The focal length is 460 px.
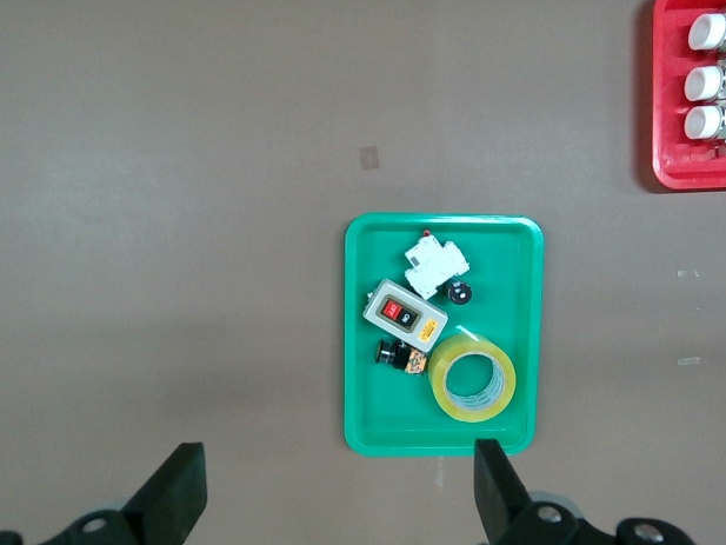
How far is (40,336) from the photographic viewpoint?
0.638 m

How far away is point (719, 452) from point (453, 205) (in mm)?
536

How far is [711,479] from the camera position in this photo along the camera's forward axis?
656 millimetres

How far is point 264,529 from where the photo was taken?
662 mm

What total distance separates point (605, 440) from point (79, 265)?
78.7cm

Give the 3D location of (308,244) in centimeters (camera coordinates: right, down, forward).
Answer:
(-7.4, -3.9, 62.7)

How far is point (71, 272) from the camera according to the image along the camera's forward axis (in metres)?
0.631

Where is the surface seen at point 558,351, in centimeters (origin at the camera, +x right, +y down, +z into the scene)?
(27.9, 11.2, 64.2)

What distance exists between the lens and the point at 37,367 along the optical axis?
2.108 ft

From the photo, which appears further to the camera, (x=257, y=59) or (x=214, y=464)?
(x=214, y=464)

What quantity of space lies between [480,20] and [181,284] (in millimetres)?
538

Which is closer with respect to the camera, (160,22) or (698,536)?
(160,22)

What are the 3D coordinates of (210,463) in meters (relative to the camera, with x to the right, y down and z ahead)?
(-0.220, 0.274, 0.653)

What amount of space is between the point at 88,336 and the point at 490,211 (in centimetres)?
58.4

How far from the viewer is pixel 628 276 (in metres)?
0.632

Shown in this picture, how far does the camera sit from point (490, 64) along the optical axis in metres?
0.607

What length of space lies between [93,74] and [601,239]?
0.724 metres

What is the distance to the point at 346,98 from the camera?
0.611 metres

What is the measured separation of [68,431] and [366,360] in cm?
43.8

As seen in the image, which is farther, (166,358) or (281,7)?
(166,358)

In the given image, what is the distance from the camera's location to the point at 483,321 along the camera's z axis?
2.083ft
